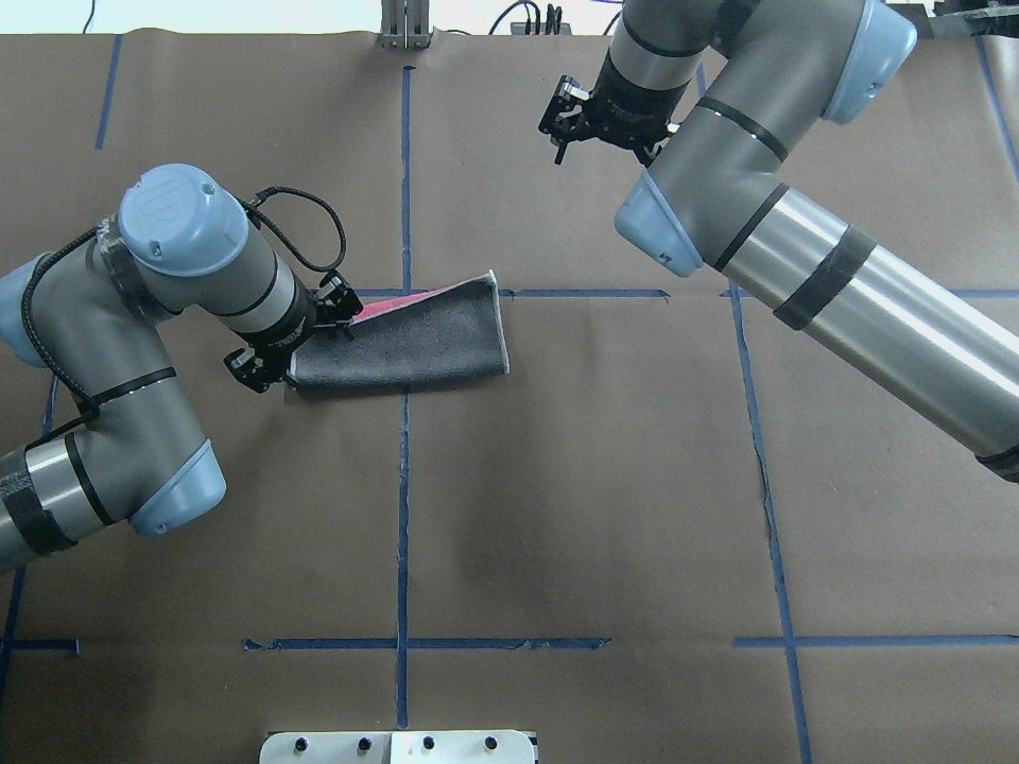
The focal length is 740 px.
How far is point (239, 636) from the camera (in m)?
0.759
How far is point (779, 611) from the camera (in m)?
0.768
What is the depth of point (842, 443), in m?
0.834
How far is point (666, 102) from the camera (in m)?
0.632
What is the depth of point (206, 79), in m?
1.012
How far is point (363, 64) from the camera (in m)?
1.021
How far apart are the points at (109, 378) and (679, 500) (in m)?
0.594
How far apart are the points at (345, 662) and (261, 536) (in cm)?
15.7
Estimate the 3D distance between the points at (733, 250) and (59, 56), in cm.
94.6
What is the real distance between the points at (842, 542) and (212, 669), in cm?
67.2
